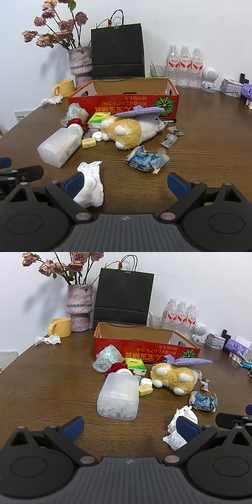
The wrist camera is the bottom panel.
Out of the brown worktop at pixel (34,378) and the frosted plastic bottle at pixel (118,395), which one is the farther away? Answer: the brown worktop
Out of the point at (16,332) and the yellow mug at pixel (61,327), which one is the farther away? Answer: the point at (16,332)
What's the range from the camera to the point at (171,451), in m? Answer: 0.191 m
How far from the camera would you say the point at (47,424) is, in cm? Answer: 20.8 cm
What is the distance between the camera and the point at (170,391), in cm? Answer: 32.3 cm
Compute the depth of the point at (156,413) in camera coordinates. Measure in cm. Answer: 26.0 cm
